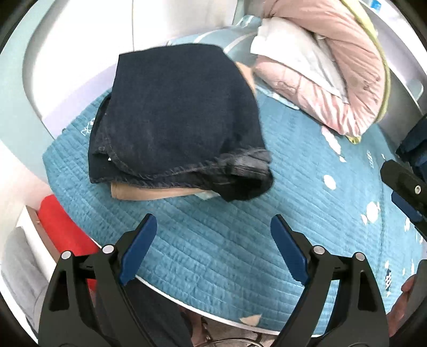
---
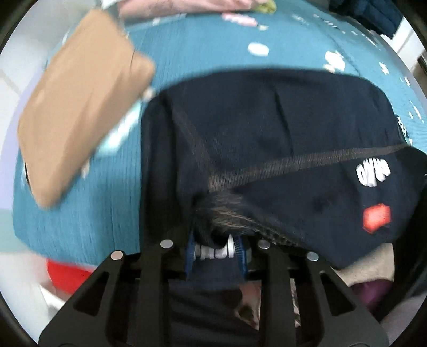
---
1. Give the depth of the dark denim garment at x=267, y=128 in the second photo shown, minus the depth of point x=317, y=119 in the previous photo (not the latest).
-0.249m
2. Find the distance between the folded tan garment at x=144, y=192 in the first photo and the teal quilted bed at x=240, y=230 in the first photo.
0.158m
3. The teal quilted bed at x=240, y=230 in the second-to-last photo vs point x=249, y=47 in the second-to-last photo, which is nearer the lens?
The teal quilted bed at x=240, y=230 in the second-to-last photo
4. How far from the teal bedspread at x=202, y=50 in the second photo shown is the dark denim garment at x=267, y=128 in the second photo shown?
0.195m
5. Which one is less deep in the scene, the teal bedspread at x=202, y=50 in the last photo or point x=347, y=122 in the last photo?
Point x=347, y=122 in the last photo
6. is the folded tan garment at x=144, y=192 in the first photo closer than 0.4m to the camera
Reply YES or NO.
YES
